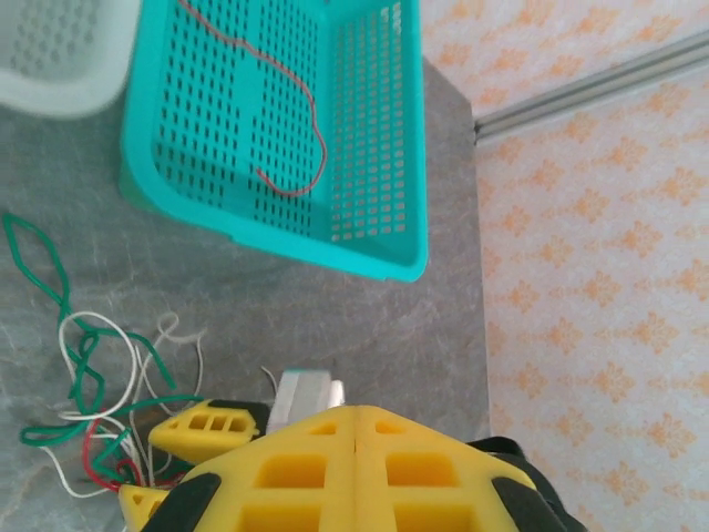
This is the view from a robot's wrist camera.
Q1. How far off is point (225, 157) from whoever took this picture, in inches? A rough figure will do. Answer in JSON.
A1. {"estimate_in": 14}

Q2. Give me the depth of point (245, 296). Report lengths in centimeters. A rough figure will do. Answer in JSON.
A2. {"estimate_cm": 36}

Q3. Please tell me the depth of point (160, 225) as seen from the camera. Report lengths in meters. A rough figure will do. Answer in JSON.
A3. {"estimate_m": 0.32}

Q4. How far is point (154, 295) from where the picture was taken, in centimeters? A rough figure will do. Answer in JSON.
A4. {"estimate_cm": 31}

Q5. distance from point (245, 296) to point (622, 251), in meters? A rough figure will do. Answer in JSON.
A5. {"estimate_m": 0.60}

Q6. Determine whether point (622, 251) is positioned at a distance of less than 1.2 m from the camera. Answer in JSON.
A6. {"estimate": true}

